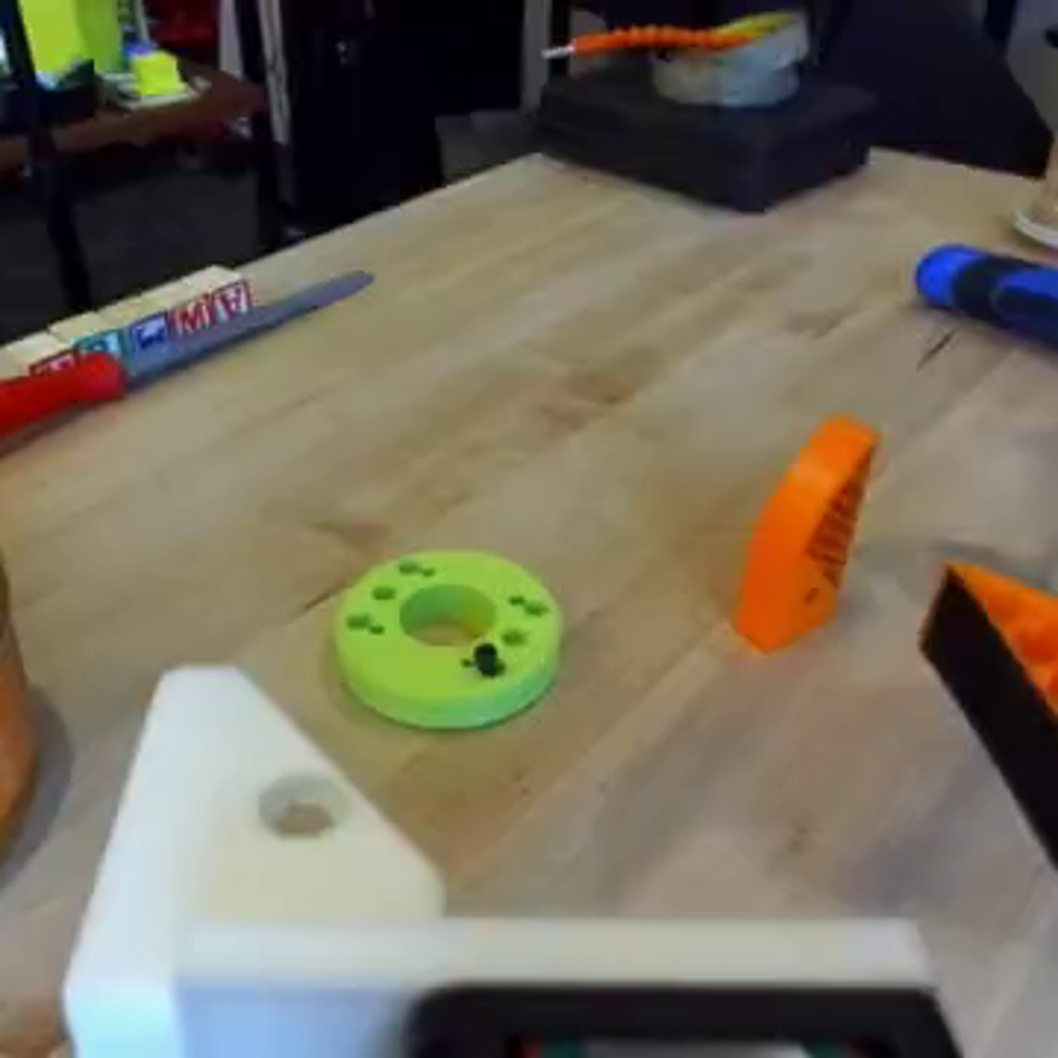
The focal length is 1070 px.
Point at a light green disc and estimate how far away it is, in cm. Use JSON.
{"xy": [451, 621], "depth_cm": 43.4}
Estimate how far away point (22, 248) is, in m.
2.95
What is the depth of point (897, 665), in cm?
41.5
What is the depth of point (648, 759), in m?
0.38
